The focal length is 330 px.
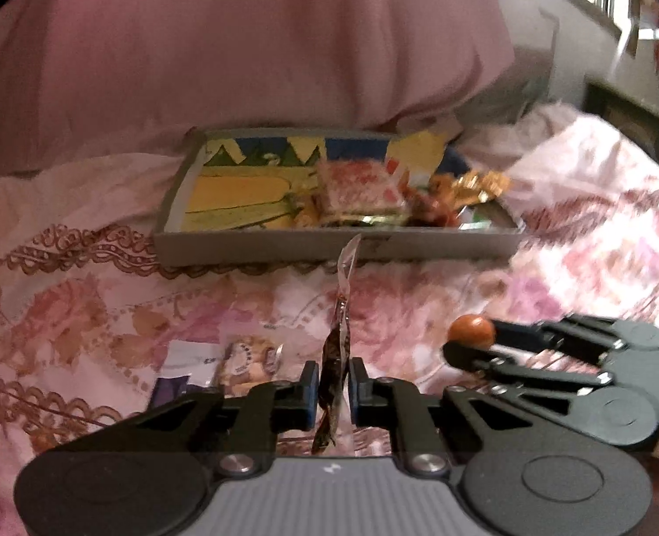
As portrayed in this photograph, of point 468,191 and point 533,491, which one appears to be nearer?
point 533,491

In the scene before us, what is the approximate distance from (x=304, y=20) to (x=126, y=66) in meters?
0.312

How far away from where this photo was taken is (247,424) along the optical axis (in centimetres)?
7.3

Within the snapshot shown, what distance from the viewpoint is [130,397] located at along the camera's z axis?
0.558ft

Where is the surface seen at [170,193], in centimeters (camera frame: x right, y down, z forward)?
(-15.5, -7.4, 28.6)

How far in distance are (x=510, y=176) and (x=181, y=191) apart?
15.72 inches

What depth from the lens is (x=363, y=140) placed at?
0.455m

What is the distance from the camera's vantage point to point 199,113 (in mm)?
477

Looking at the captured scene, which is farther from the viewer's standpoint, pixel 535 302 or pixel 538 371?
pixel 535 302

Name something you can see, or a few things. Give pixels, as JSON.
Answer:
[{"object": "dark wrapper", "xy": [334, 358]}]

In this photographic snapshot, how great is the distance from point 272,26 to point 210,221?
381mm

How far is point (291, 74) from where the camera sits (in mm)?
473

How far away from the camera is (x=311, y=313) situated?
242 mm

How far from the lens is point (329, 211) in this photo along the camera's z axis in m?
0.274

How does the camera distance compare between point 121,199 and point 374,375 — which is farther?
point 121,199

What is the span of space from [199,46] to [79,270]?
42.8cm

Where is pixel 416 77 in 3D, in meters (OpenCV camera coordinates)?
(0.144, -0.322, 0.466)

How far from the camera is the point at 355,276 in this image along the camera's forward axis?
0.273 meters
